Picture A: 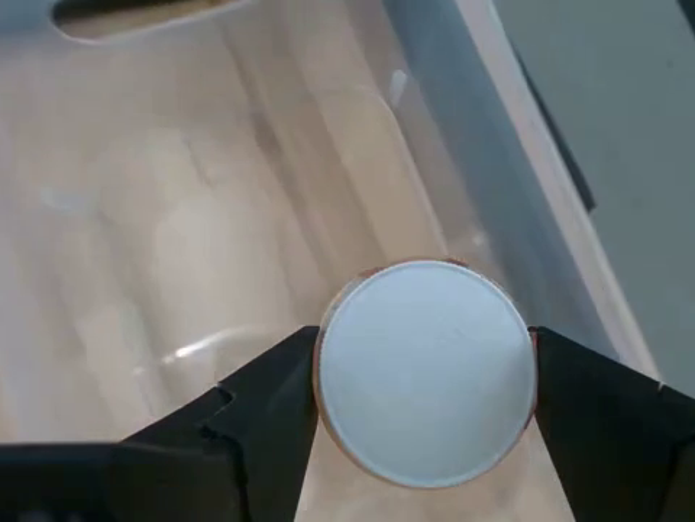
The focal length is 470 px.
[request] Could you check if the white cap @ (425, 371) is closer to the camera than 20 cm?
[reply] Yep.
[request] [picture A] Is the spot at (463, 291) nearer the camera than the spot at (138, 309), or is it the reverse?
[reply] spot at (463, 291)
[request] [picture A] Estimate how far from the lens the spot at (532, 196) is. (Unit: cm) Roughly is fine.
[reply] 17
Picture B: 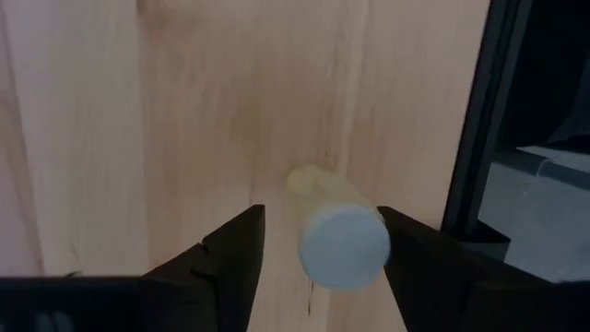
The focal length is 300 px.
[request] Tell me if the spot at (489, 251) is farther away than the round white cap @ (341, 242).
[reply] Yep.
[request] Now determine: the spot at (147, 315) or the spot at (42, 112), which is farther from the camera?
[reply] spot at (42, 112)
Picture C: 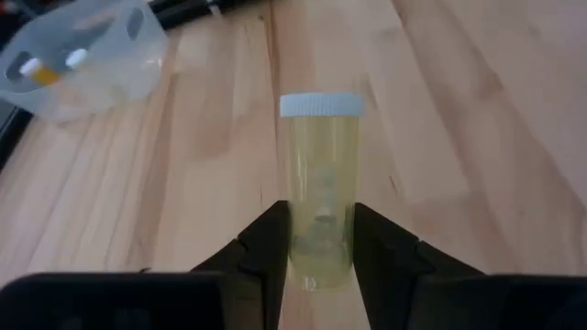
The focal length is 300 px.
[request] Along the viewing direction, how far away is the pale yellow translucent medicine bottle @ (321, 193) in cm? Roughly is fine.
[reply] 10
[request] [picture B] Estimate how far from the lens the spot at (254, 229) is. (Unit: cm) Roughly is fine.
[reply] 9
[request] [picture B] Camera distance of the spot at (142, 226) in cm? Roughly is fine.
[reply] 15
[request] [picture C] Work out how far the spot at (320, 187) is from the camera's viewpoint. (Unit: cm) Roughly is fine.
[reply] 10
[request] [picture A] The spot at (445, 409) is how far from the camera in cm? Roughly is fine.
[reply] 9
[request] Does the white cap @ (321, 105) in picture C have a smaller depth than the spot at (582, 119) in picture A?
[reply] Yep.
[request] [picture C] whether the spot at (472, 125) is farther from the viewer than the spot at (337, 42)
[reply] Nope.
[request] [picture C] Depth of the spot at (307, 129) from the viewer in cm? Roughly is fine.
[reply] 10
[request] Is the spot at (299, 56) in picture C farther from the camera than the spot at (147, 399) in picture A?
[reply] Yep.
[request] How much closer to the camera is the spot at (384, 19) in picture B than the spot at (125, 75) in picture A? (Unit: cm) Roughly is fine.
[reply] 5
